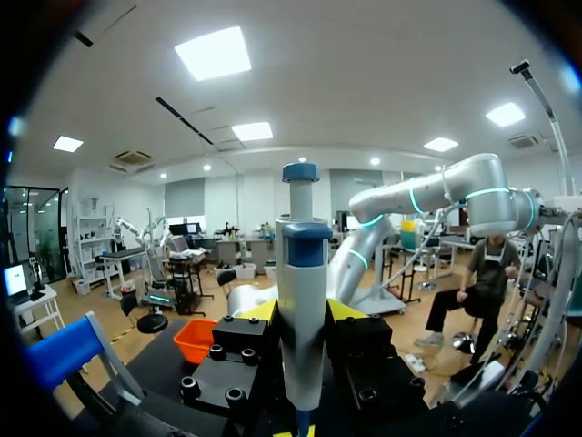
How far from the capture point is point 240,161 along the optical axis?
164.44 inches

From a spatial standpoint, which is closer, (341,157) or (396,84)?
(396,84)

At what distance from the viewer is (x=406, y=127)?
260.0cm

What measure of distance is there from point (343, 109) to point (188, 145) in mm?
2762

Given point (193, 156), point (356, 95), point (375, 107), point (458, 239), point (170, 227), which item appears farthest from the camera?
point (170, 227)

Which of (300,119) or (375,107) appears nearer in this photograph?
(375,107)

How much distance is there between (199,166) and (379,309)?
463.6 cm

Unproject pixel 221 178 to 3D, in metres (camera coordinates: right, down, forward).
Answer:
(-2.314, -1.433, 5.214)

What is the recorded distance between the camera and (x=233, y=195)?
5.220 metres

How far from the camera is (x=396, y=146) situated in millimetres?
3491

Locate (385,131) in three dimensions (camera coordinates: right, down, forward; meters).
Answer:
(1.497, -1.700, 2.879)

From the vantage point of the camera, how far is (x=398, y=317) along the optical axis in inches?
74.15

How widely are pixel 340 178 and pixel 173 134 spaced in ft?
14.461

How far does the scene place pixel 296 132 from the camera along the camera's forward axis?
3.073 metres

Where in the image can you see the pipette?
(300, 273)

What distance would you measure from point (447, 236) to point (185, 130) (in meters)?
5.088

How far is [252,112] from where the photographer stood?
2.262 meters

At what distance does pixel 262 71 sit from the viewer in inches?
56.37
